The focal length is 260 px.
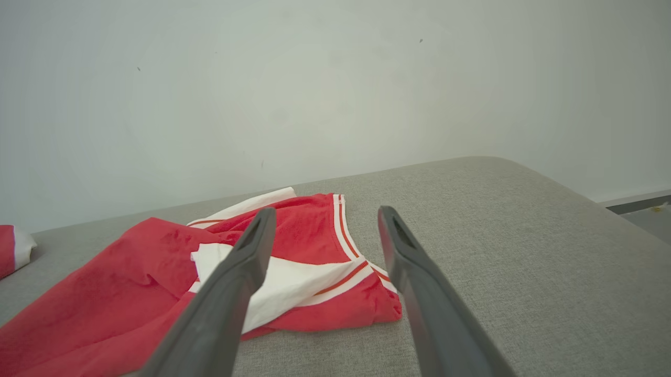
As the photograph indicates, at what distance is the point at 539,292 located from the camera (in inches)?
7.96

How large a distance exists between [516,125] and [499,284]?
0.53m

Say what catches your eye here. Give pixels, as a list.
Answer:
- floor (639, 207)

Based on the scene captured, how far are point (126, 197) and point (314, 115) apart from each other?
510 mm

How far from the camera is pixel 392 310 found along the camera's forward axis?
19.7 centimetres

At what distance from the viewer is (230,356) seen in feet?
0.22

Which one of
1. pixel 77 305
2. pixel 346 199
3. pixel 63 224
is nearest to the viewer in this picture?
pixel 77 305

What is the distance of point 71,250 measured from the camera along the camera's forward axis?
1.194 ft

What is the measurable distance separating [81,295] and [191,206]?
0.25m

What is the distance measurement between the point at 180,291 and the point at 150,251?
0.157 ft

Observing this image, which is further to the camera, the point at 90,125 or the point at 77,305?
the point at 90,125

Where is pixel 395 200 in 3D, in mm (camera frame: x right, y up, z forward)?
(80, 11, 351)

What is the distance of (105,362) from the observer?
194mm

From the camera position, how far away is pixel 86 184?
60.5cm

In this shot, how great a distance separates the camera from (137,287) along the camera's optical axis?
232mm

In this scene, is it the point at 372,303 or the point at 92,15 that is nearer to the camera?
the point at 372,303

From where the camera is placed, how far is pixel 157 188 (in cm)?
61.9

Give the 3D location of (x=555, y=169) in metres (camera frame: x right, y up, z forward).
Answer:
(0.552, 0.097, 0.633)
